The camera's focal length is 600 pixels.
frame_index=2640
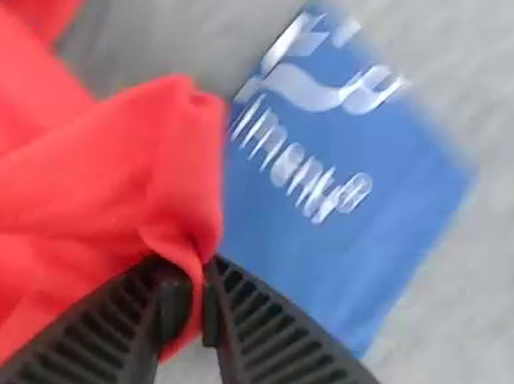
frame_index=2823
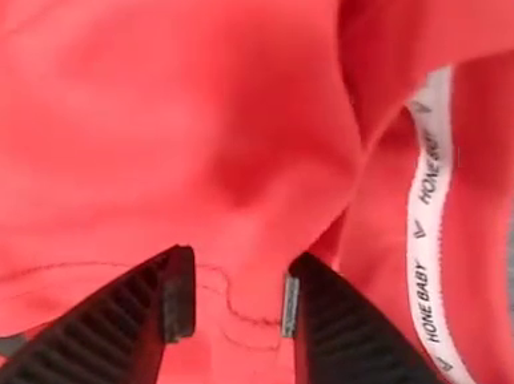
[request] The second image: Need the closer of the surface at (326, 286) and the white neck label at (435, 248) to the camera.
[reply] surface at (326, 286)
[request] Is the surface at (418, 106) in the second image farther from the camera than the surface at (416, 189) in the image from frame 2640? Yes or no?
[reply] No.
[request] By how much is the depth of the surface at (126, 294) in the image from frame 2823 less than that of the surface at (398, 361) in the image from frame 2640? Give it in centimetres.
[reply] 25.3
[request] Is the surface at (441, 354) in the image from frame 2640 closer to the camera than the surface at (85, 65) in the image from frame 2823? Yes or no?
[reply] No.
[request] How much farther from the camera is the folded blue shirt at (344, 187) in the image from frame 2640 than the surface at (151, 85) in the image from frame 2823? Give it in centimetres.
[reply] 18.9
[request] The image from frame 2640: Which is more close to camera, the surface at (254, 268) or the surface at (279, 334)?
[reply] surface at (279, 334)
